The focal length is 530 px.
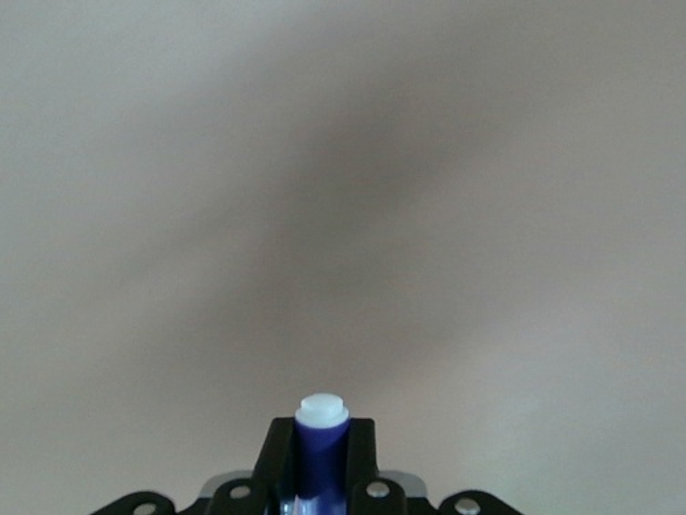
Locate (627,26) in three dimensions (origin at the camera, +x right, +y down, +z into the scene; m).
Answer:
(0.179, -0.145, 0.326)

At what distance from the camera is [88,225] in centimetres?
34.6

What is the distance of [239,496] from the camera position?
0.383 feet

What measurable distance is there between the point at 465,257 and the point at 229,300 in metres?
0.174

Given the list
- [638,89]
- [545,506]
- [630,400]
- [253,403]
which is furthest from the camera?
[545,506]

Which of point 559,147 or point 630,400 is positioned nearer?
point 559,147

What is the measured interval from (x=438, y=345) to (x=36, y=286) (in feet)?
0.964

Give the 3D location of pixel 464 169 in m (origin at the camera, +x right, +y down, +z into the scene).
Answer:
(0.082, -0.060, 0.358)

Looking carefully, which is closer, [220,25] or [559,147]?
[220,25]

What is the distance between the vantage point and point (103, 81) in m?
0.307

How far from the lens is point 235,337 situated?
39.8 cm

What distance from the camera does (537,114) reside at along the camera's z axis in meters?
0.345

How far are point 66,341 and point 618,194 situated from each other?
0.411 m

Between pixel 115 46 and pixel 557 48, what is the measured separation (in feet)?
0.870

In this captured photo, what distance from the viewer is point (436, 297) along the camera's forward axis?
15.83 inches

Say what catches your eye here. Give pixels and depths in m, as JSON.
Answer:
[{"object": "dark purple pen", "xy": [318, 489], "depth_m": 0.146}]

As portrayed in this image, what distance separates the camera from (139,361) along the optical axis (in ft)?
1.305

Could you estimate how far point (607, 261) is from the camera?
0.405m
